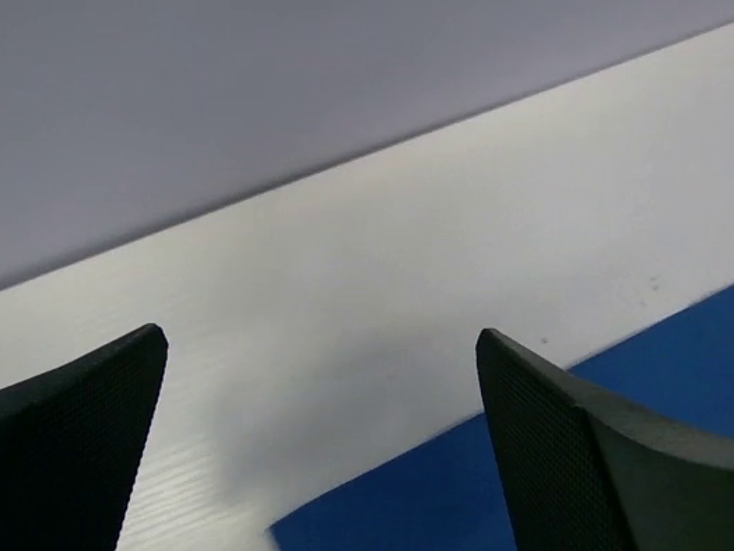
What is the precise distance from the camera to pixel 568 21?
0.997ft

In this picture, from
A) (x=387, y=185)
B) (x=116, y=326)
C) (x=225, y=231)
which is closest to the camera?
(x=116, y=326)

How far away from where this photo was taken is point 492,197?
13.28 inches

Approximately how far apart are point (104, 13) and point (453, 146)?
8.82 inches

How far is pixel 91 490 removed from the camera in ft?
0.339

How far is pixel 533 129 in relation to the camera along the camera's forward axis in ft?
1.164

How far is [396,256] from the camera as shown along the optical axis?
1.046ft

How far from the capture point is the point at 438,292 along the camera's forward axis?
316 millimetres

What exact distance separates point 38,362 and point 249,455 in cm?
12.1

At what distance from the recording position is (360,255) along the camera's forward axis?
31.6 centimetres

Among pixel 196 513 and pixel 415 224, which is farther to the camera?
pixel 415 224

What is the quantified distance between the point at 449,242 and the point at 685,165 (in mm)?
171

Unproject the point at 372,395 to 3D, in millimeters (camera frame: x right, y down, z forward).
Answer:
(3, 64, 295)

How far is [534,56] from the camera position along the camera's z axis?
32.0cm

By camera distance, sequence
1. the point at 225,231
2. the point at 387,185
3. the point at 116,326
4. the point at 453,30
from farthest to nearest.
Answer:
the point at 387,185 → the point at 225,231 → the point at 116,326 → the point at 453,30

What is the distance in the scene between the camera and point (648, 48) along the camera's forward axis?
14.92 inches

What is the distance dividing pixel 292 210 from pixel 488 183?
0.121 metres

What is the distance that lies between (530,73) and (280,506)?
28.7cm

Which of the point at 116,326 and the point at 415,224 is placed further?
the point at 415,224

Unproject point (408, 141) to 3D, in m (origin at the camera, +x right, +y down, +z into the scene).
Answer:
(0.026, -0.083, 0.341)

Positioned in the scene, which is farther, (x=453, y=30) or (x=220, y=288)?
(x=220, y=288)

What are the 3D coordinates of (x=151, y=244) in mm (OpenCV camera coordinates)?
(-121, -18, 302)

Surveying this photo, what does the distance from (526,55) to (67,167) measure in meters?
0.249
